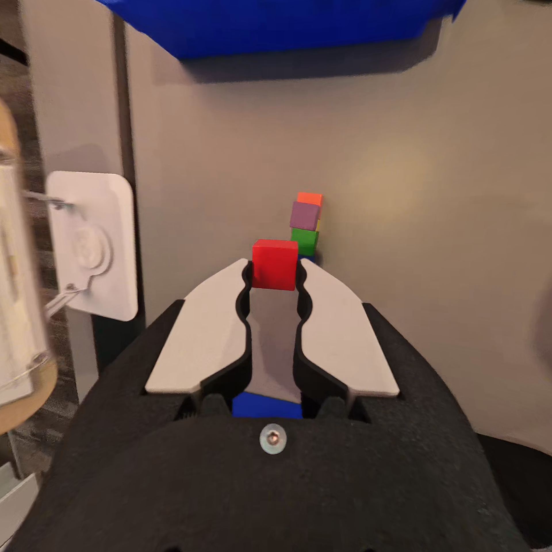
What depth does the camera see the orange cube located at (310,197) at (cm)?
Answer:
24.5
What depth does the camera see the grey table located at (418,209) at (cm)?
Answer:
24.2
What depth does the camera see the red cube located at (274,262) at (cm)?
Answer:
13.0
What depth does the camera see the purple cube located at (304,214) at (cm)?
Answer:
22.7
